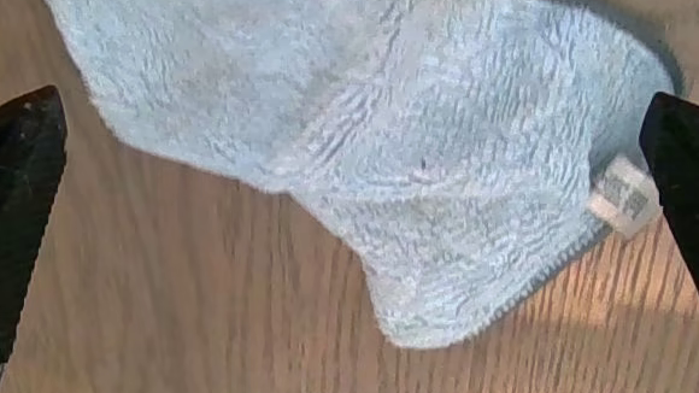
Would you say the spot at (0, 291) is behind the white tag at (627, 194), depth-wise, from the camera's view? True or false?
false

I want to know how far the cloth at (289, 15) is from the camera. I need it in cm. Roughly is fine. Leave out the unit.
22

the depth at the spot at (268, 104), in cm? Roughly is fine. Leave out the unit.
23

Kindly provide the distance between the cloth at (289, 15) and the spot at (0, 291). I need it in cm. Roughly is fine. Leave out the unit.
15

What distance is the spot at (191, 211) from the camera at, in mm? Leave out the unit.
295

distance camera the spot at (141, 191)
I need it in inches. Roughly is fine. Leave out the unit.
12

